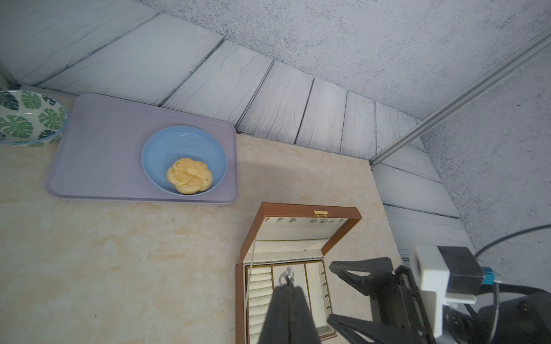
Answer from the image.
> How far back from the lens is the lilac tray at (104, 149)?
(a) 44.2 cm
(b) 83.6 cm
a
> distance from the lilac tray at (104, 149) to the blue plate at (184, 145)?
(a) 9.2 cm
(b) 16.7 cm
b
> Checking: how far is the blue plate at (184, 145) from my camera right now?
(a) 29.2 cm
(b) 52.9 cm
b
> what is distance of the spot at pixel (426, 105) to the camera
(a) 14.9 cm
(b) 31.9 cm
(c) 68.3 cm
c
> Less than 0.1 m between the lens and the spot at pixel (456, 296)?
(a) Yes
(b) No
b
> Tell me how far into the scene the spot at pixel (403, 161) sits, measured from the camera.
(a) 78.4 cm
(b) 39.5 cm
a
